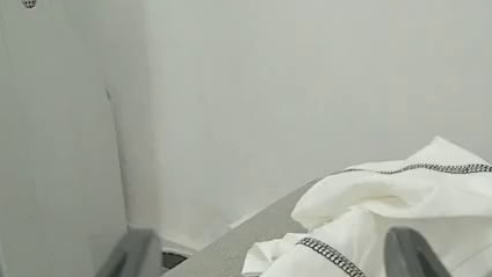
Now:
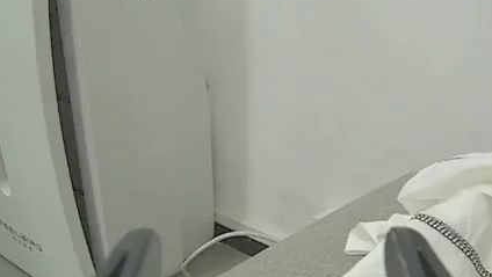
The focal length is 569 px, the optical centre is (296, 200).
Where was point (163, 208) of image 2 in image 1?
[69, 225]
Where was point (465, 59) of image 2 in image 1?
[366, 60]
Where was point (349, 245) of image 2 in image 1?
[247, 266]
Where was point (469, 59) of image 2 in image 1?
[369, 60]
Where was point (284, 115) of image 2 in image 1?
[191, 122]
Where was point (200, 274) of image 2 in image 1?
out of view
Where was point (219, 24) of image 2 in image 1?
[117, 31]
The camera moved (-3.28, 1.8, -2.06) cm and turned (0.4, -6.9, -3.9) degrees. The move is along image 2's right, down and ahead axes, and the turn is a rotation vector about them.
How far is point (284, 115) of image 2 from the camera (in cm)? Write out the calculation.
Match in image 1: (191, 122)
Lens distortion: small
Corrected for the turn = (191, 122) rotated by (-0.4, 6.9, 3.9) degrees = (266, 123)
Disparity in x = 266 - 284 = -18 px
Pixels from centre = 266 - 296 = -30 px
Depth = (focal length * move right - pixels from centre * move ahead) / disparity = (569 * (-3.28) - (-30) * (-2.06)) / (-18) = (-1866.32 - 61.8) / (-18) = -1928.12 / (-18) = 107.1 cm
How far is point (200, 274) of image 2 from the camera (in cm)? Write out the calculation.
Match in image 1: out of view, so can't triangulate
Estimated depth ≈ 115.6 cm
